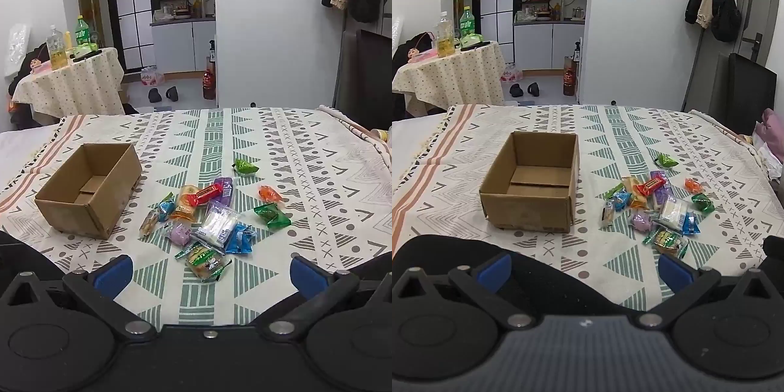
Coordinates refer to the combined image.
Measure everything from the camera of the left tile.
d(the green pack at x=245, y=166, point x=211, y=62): 1804 mm.
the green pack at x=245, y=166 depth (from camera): 552 mm.
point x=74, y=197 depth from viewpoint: 549 mm.
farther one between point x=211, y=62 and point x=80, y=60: Point x=211, y=62.
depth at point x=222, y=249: 405 mm.
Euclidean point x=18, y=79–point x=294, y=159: 1902 mm.
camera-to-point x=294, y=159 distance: 608 mm.
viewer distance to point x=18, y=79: 1313 mm.
